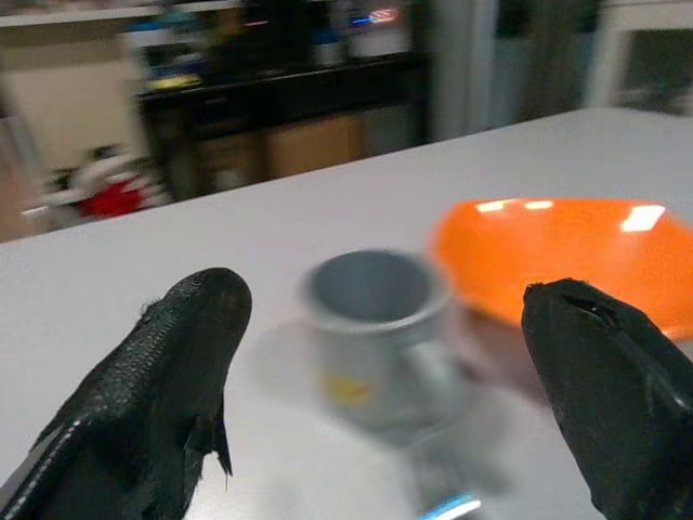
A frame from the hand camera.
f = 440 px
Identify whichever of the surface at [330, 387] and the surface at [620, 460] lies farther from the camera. the surface at [330, 387]
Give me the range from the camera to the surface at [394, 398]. 9.1 in
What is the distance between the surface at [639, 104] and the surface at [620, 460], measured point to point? 46.7 in
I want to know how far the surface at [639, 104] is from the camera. 39.5 in
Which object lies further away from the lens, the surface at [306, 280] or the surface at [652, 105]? the surface at [652, 105]
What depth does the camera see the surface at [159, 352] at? 2.5 in
